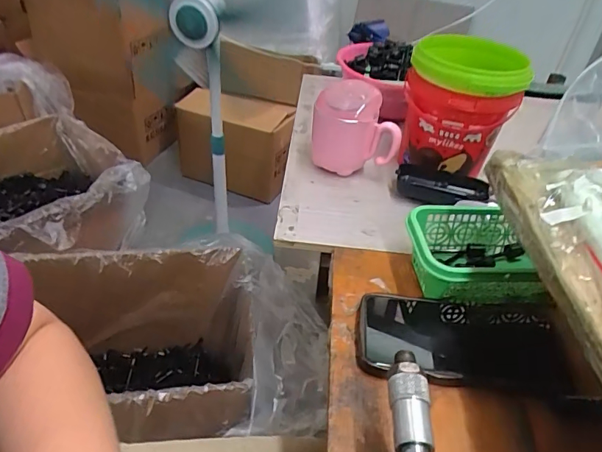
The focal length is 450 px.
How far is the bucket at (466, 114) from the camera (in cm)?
57.3
